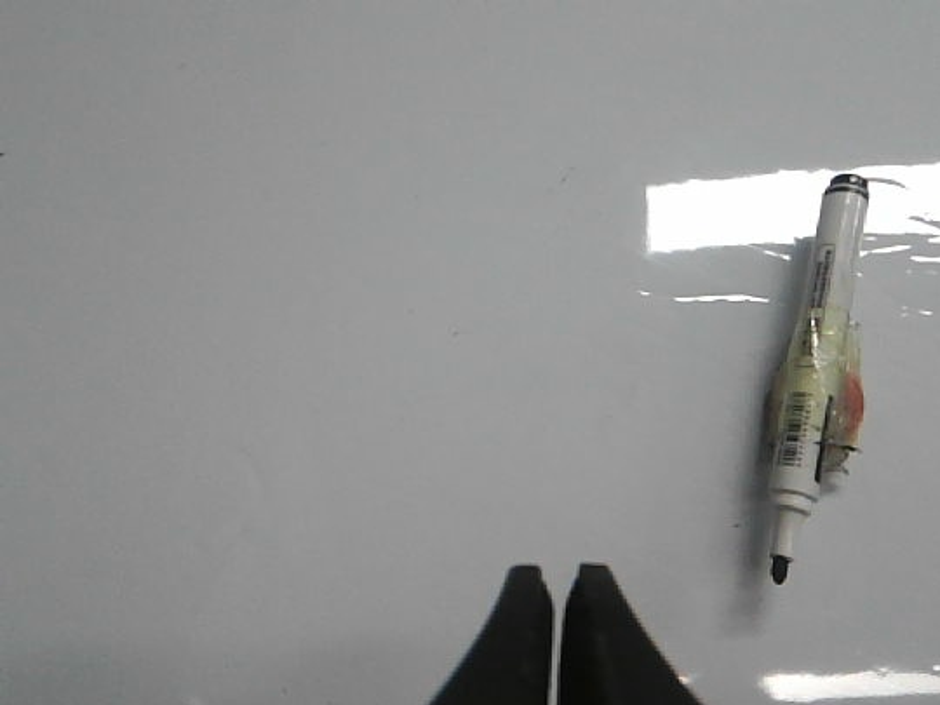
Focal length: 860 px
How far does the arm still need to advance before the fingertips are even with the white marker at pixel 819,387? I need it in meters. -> Still 0.144 meters.
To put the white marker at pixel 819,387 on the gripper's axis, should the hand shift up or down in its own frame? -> The gripper should go down.
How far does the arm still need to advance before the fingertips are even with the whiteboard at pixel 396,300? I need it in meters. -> Still 0.191 meters.
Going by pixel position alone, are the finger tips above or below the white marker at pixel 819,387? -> In the photo, the finger tips are below the white marker at pixel 819,387.
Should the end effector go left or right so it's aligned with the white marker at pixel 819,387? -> Confirmed: right.
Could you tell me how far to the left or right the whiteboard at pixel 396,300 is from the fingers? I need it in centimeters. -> 5.3 centimeters to the left or so.
